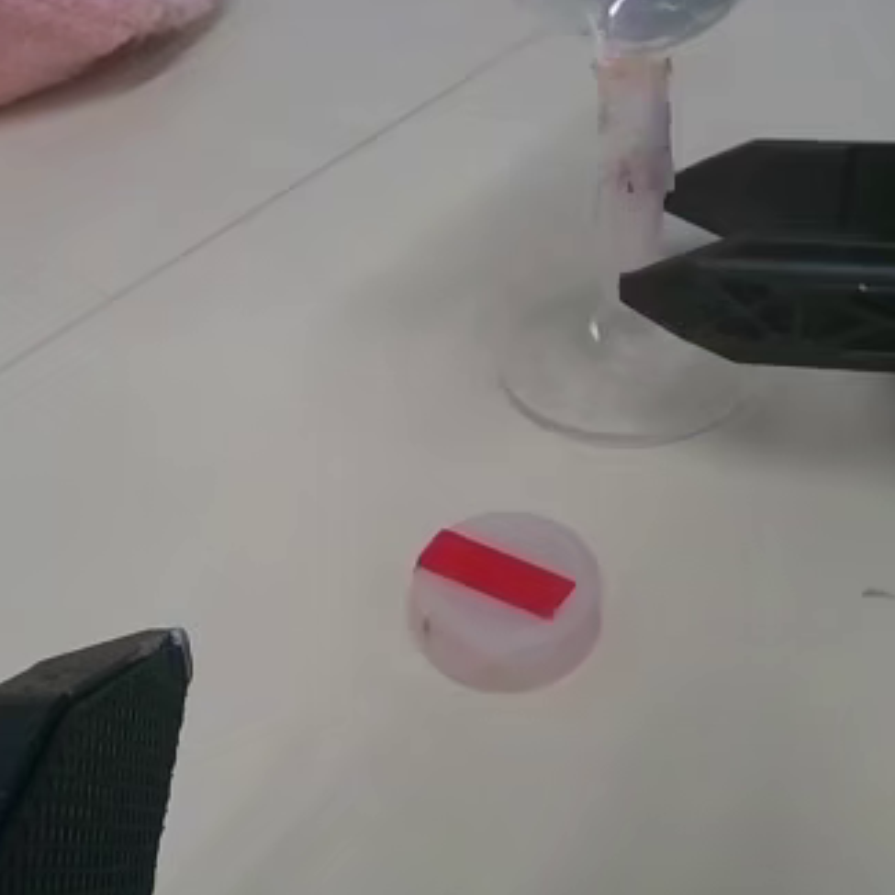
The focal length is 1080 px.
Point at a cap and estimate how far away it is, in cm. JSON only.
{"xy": [508, 601], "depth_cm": 20.6}
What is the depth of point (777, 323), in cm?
21.7
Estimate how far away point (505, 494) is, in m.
0.244
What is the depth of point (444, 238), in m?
0.318
